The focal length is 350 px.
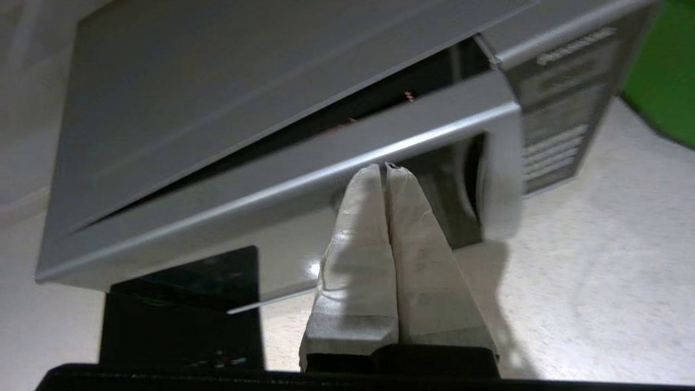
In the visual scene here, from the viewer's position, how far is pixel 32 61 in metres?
0.513

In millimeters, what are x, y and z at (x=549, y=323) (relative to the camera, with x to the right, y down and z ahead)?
(224, 142, 384)

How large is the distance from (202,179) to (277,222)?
0.062 metres

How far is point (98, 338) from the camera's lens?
59.4 cm

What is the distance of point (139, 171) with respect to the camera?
0.270 meters

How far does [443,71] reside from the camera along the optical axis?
8.61 inches

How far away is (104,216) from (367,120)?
8.54 inches

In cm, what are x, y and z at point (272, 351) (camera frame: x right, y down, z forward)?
(-10.3, 21.4, 47.6)

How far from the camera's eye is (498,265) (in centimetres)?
42.4

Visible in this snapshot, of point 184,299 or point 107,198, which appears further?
point 184,299

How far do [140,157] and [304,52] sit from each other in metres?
0.154

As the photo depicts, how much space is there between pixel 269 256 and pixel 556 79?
26.2 cm

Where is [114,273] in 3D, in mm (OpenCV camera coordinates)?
(-192, 64, 286)

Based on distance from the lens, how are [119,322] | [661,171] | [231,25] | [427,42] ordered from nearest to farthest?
[427,42] < [231,25] < [661,171] < [119,322]

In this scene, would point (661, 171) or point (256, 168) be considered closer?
point (256, 168)

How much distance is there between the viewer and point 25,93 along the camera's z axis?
551 mm

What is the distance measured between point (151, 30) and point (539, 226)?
1.614 feet

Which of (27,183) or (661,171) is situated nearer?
(661,171)

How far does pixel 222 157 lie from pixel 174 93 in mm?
99

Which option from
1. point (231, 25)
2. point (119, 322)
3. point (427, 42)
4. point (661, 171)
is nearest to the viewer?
point (427, 42)

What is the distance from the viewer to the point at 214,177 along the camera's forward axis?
9.67 inches

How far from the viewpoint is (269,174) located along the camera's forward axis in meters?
0.230

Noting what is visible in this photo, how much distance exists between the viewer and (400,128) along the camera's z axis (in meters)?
0.208
